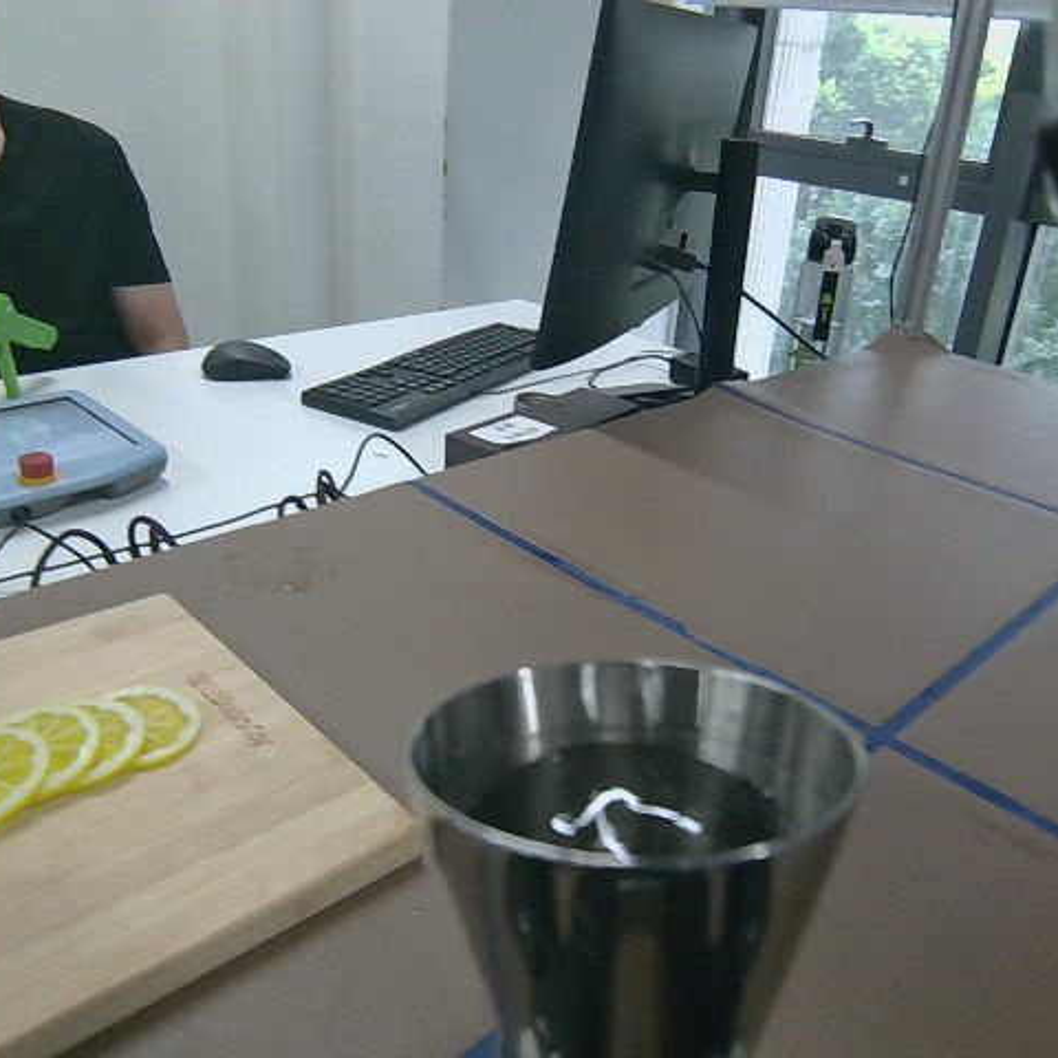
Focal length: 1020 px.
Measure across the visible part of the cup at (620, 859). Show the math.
Real span ≈ 4.0 cm
Edge pixels: (426, 859), (829, 859)
Span in pixels = 829 - 426 = 403 px
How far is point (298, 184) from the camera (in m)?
2.514
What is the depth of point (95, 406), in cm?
105.9
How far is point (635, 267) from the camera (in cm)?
107.3
